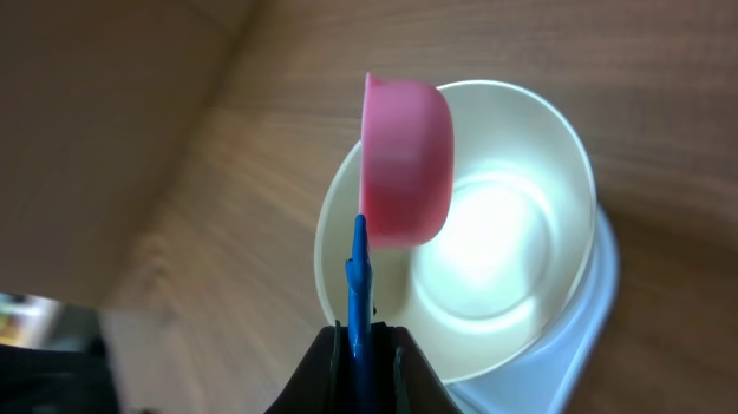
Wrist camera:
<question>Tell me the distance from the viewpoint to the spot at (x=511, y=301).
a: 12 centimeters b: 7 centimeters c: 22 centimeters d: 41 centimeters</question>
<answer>c</answer>
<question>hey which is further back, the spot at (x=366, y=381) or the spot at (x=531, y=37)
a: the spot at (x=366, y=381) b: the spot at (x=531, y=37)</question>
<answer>b</answer>
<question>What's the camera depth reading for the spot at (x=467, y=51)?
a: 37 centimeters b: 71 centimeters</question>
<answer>a</answer>
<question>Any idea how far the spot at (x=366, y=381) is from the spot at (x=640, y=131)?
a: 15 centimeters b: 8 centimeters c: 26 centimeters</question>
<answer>c</answer>
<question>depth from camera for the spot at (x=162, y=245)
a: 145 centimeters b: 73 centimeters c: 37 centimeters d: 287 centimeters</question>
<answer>b</answer>
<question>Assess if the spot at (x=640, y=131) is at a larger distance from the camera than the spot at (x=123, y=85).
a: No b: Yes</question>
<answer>a</answer>
